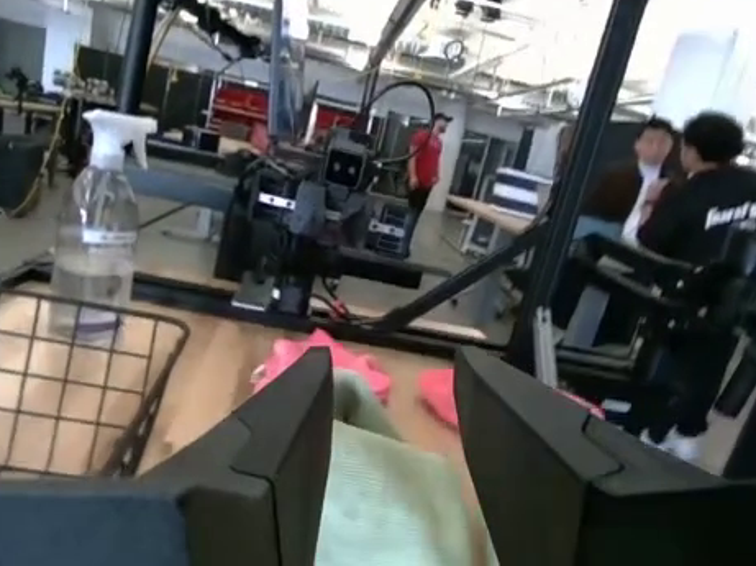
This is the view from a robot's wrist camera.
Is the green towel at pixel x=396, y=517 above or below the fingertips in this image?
below
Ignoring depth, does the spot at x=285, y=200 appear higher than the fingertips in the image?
yes
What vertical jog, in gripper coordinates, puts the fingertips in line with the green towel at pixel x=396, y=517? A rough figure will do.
8 in down
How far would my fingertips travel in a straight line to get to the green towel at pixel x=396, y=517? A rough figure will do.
approximately 10 in
